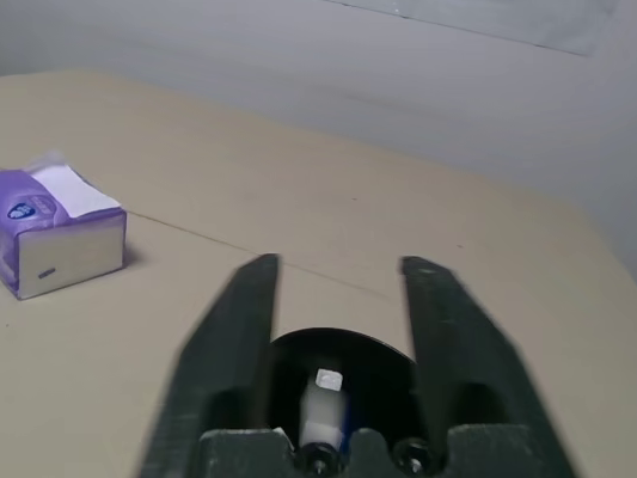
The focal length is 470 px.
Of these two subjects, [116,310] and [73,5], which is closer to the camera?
[116,310]

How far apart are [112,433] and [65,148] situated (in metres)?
0.509

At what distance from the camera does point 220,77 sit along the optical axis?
1.457 meters

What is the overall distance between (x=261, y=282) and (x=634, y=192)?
4.915 ft

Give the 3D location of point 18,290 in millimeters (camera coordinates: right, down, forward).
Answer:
(-234, 41, 352)

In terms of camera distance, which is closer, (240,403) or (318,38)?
(240,403)

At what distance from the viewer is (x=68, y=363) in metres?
0.315

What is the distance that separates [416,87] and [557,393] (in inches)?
42.69

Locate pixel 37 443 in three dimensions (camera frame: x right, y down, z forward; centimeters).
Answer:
(-16.0, 11.7, 25.9)

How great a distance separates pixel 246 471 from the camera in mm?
60

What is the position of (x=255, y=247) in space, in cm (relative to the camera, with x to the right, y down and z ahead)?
(-7.1, 0.9, 52.3)

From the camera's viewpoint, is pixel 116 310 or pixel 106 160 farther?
pixel 106 160

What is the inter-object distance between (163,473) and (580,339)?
533 mm

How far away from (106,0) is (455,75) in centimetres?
111.1

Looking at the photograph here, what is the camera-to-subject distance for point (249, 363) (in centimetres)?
8.5

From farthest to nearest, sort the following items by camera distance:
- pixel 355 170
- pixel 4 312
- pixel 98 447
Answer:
pixel 355 170
pixel 4 312
pixel 98 447

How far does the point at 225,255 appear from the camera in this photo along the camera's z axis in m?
0.494

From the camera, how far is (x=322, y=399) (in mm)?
220

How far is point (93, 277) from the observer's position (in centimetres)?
40.6

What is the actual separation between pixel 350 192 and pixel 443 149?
2.397ft

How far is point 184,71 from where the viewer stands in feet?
4.848

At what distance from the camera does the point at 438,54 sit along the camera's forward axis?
1297 mm

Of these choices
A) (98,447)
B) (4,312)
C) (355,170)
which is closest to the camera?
(98,447)
